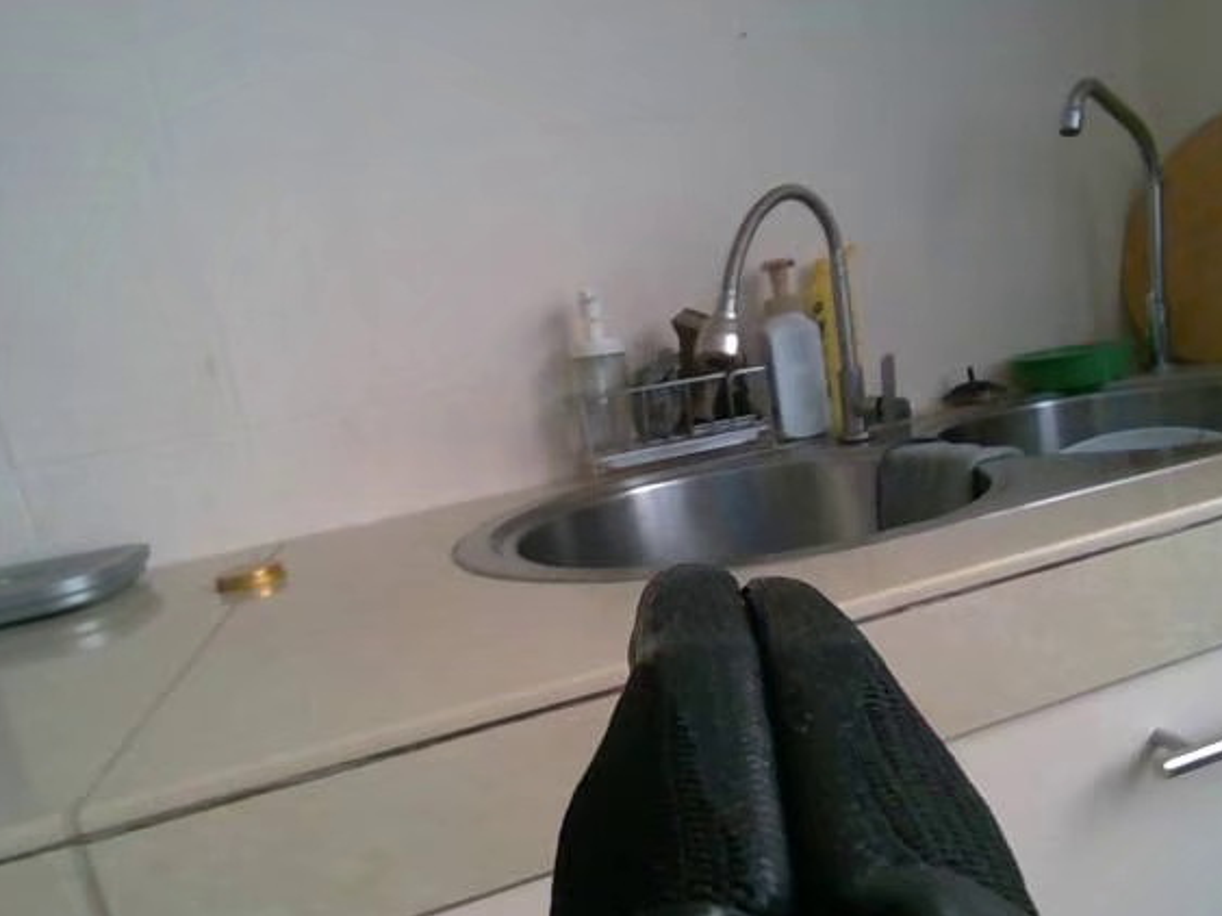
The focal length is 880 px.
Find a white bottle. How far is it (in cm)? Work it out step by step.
Pixel: (791, 333)
Edges: (780, 262), (808, 438)
Span in the image = sqrt((808 - 780)**2 + (438 - 262)**2) = 178 px
Physical span ~ 18.8 cm
Depth = focal length * physical span / span in the image = 880 * 18.8 / 178 = 92.9 cm
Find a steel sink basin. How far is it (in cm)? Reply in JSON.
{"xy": [1220, 404], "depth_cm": 91.2}
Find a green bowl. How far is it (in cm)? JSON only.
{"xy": [1075, 367], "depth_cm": 98.6}
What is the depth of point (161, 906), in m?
0.320
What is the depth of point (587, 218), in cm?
90.2
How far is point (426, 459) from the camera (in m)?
0.884
